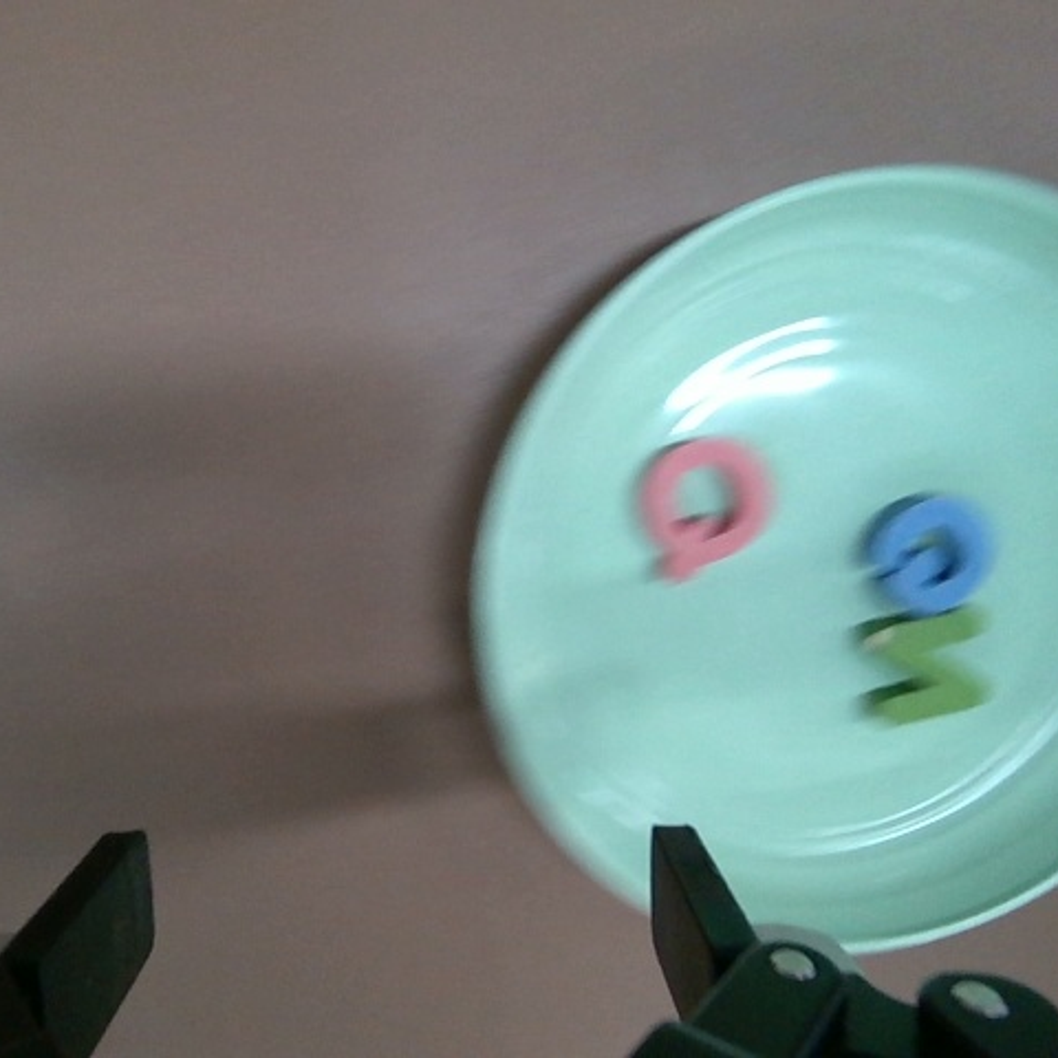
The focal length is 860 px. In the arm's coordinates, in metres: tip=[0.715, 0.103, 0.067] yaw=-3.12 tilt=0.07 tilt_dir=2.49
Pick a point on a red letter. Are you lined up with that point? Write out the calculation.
Red letter: at (708, 503)
Spot straight below the gripper: (401, 715)
Gap right in the image ≈ 0.079 m
Gap up in the image ≈ 0.056 m
Image right, in the arm's axes = (cos(yaw), sin(yaw)) = (cos(-3.12), sin(-3.12)) = (-1.000, -0.022)
Image up, in the arm's axes = (-sin(yaw), cos(yaw)) = (0.022, -1.000)
Move = gap right * image right + gap up * image up = 0.079 * (-1.000, -0.022) + 0.056 * (0.022, -1.000) = (-0.078, -0.058) m
Goal = tip + move = (0.715, 0.103) + (-0.078, -0.058) = (0.637, 0.045) m
Length of the move = sqrt((-0.078)^2 + (-0.058)^2) = 0.097 m
Lined up (within 0.02 m)? 0.097 >= 0.02, so no
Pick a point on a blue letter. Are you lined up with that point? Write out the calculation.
Blue letter: at (926, 547)
Spot straight below the gripper: (401, 715)
Gap right in the image ≈ 0.140 m
Gap up in the image ≈ 0.044 m
Image right, in the arm's axes = (cos(yaw), sin(yaw)) = (cos(-3.12), sin(-3.12)) = (-1.000, -0.022)
Image up, in the arm's axes = (-sin(yaw), cos(yaw)) = (0.022, -1.000)
Move = gap right * image right + gap up * image up = 0.140 * (-1.000, -0.022) + 0.044 * (0.022, -1.000) = (-0.139, -0.047) m
Goal = tip + move = (0.715, 0.103) + (-0.139, -0.047) = (0.576, 0.056) m
Length of the move = sqrt((-0.139)^2 + (-0.047)^2) = 0.147 m
Lined up (within 0.02 m)? 0.147 >= 0.02, so no
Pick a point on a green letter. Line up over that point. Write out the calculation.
Green letter: at (926, 666)
Spot straight below the gripper: (401, 715)
Gap right in the image ≈ 0.142 m
Gap up in the image ≈ 0.011 m
Image right, in the arm's axes = (cos(yaw), sin(yaw)) = (cos(-3.12), sin(-3.12)) = (-1.000, -0.022)
Image up, in the arm's axes = (-sin(yaw), cos(yaw)) = (0.022, -1.000)
Move = gap right * image right + gap up * image up = 0.142 * (-1.000, -0.022) + 0.011 * (0.022, -1.000) = (-0.142, -0.014) m
Goal = tip + move = (0.715, 0.103) + (-0.142, -0.014) = (0.573, 0.089) m
Length of the move = sqrt((-0.142)^2 + (-0.014)^2) = 0.143 m
Lined up already (within 0.02 m)? 0.143 >= 0.02, so no
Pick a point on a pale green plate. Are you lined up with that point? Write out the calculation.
Pale green plate: at (847, 331)
Spot straight below the gripper: (401, 715)
Gap right in the image ≈ 0.113 m
Gap up in the image ≈ 0.100 m
Image right, in the arm's axes = (cos(yaw), sin(yaw)) = (cos(-3.12), sin(-3.12)) = (-1.000, -0.022)
Image up, in the arm's axes = (-sin(yaw), cos(yaw)) = (0.022, -1.000)
Move = gap right * image right + gap up * image up = 0.113 * (-1.000, -0.022) + 0.100 * (0.022, -1.000) = (-0.111, -0.102) m
Goal = tip + move = (0.715, 0.103) + (-0.111, -0.102) = (0.604, 0.001) m
Length of the move = sqrt((-0.111)^2 + (-0.102)^2) = 0.151 m
Lined up (within 0.02 m)? 0.151 >= 0.02, so no
